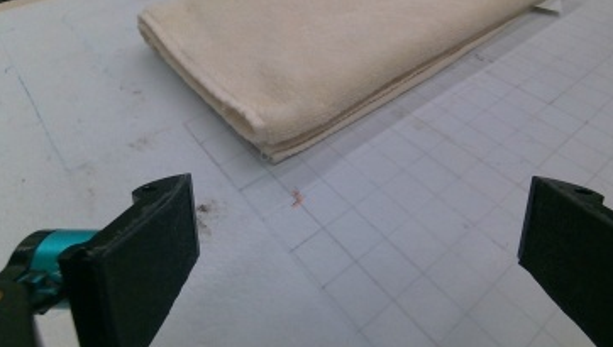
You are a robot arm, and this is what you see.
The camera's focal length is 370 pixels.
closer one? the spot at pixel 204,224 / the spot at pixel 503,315 the spot at pixel 503,315
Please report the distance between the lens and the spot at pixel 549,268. 0.084 metres
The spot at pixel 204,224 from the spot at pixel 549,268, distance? 0.151 metres
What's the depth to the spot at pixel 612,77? 0.255 metres
